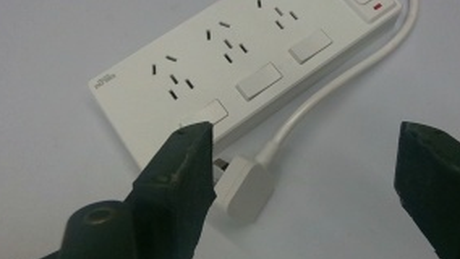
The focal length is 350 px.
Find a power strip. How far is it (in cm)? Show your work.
Location: (227, 67)
Edge pixels: (217, 3), (281, 104)
Size in pixels = √((281 - 217)² + (104 - 3)²) = 120 px
True size ≈ 8.8 cm
Distance from the camera = focal length × true size / size in pixels = 350 × 8.8 / 120 = 25.7 cm
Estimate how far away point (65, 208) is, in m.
0.231
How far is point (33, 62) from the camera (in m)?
0.265
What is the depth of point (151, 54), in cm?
24.0
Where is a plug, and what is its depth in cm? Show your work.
Location: (243, 186)
Edge pixels: (229, 214), (255, 162)
Size in pixels = √((255 - 229)² + (214 - 162)²) = 58 px
True size ≈ 3.3 cm
Distance from the camera = focal length × true size / size in pixels = 350 × 3.3 / 58 = 19.9 cm
